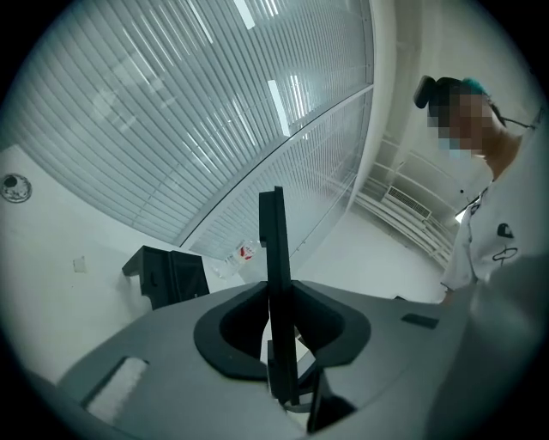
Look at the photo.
So how far is the spot at pixel (171, 155) from the spot at pixel (249, 109) in m? Round it.
roughly 0.25 meters
So how far is the spot at pixel (371, 217) from the spot at pixel (279, 166) in m? Round it.
roughly 2.88 meters
So how far is the spot at pixel (325, 281) from the spot at pixel (185, 194) in m? Round it.
roughly 2.37 meters
How far into the scene is the spot at pixel (185, 194), counting from the camera in m? Round it.
roughly 0.33 meters
